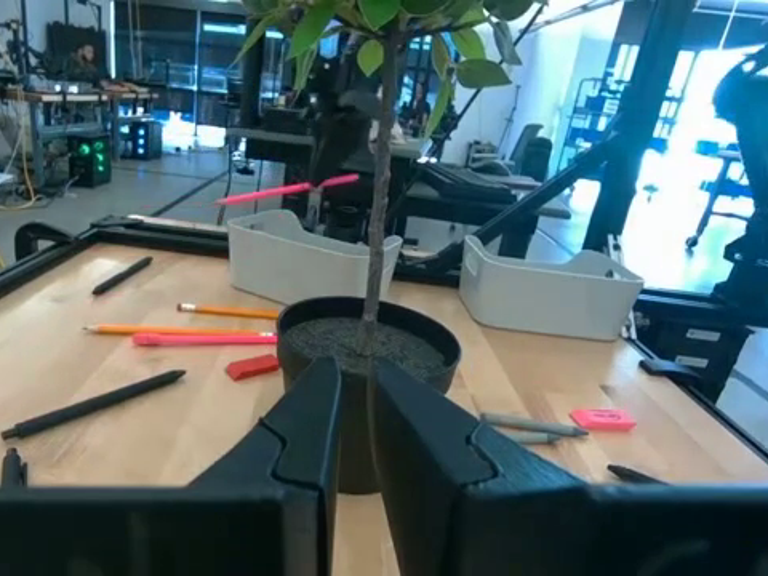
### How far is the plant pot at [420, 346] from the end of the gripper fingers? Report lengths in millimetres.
260 mm

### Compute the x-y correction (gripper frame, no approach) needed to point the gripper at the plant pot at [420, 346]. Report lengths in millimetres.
right 66 mm / down 102 mm

